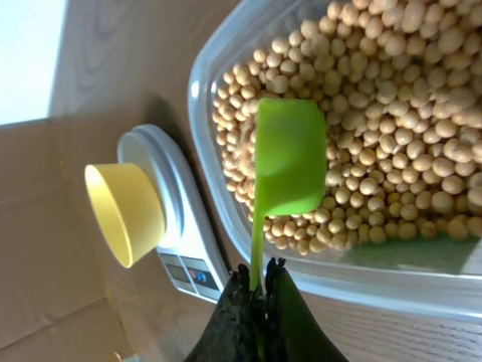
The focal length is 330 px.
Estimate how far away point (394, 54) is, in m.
0.11
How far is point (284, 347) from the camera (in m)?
0.06
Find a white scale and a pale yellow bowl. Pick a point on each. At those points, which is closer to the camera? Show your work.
White scale: at (187, 249), depth ≈ 36.6 cm
Pale yellow bowl: at (123, 192), depth ≈ 31.3 cm
Comparison: 31.3 < 36.6
Closer to the camera: pale yellow bowl
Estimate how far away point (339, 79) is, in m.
0.13
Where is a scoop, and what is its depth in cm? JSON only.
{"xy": [291, 126], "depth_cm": 10.8}
